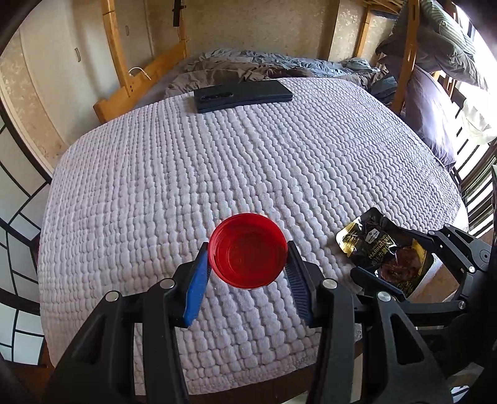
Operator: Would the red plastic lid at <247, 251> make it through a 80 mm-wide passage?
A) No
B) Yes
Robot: B)
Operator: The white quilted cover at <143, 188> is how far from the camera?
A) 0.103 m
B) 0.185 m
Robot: B)
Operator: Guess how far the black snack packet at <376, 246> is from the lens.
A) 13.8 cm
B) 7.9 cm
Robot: A)
